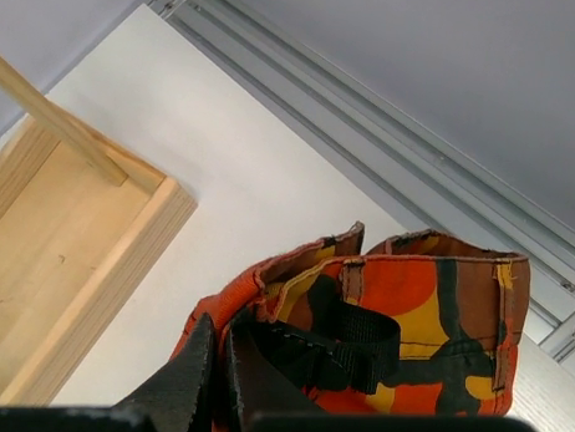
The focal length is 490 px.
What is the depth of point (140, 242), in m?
0.47
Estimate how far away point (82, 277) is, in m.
0.53
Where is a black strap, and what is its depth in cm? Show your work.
Pixel: (321, 366)
Edge pixels: (321, 388), (328, 309)
Size in pixels = √((328 - 321)² + (388 - 309)²) = 79 px
Physical size ≈ 2.4 cm
Distance from the camera = focal length · physical size / size in pixels = 490 · 2.4 / 79 = 14.9 cm
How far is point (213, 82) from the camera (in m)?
0.56
